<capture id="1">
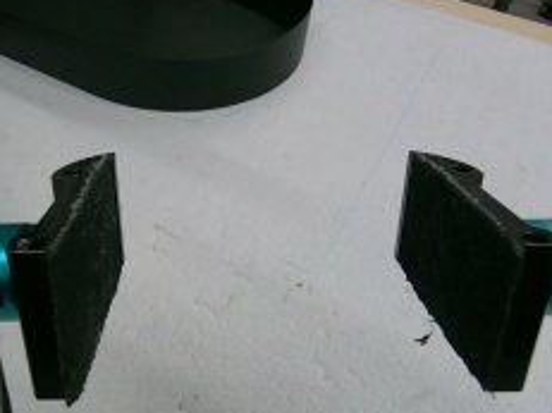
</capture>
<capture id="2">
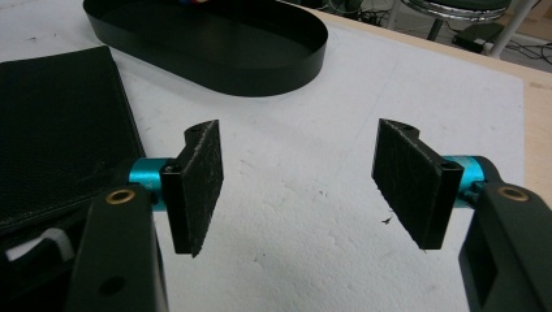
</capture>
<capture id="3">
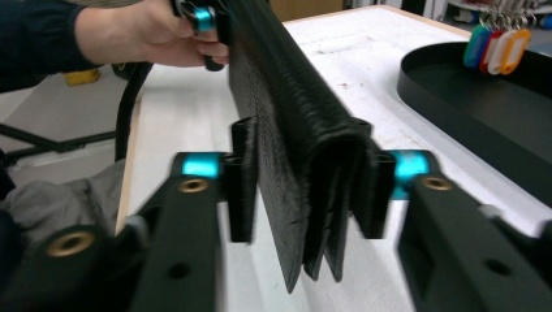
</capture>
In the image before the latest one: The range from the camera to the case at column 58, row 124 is 20 cm.
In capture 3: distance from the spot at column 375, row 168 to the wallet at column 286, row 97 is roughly 4 cm
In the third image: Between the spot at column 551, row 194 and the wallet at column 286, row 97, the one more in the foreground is the wallet at column 286, row 97.
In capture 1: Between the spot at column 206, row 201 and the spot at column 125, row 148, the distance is 5 cm.
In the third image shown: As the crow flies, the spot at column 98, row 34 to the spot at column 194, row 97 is 13 cm.
